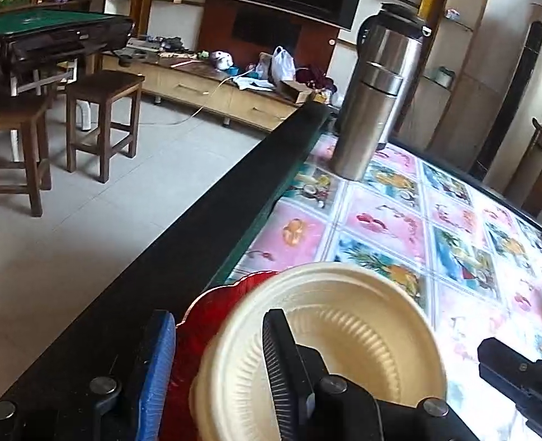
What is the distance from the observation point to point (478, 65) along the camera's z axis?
1923 mm

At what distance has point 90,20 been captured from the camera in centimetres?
132.4

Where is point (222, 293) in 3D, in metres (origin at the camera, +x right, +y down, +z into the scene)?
(-0.033, 0.051, 0.235)

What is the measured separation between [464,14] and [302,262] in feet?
7.916

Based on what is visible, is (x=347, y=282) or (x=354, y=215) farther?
(x=354, y=215)

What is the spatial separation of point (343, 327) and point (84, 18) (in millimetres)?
1901

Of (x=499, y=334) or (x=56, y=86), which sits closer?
(x=499, y=334)

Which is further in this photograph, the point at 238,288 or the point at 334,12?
the point at 334,12

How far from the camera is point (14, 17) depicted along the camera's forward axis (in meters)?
1.325

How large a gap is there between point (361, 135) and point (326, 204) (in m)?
0.133

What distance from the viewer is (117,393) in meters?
0.068

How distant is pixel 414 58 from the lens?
614mm

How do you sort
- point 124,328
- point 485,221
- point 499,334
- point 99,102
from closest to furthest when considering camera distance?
point 124,328, point 499,334, point 485,221, point 99,102

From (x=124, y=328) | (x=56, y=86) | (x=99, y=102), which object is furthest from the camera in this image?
(x=56, y=86)

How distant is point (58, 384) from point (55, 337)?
90.3cm

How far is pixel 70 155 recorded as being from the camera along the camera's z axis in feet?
4.856

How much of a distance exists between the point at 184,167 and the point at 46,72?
3.261 ft

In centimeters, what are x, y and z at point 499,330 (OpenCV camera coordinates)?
(30.8, 13.8, 36.6)

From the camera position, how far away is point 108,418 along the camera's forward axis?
63 millimetres

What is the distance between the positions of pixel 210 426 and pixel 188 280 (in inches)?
6.65

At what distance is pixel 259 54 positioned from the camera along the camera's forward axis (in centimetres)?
246.2

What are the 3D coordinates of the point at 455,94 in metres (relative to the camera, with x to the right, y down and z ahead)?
(1.330, -0.876, 2.081)

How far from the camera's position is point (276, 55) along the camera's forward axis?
7.586 ft
